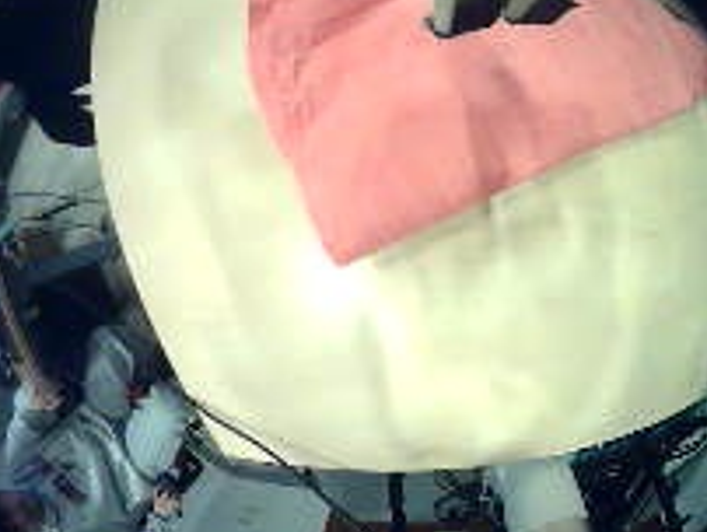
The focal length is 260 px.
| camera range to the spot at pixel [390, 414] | 22.0 cm. |
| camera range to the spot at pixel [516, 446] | 20.3 cm. |
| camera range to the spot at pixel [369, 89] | 14.4 cm. |
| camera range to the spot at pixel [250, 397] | 24.9 cm. |
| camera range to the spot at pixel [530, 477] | 19.4 cm. |
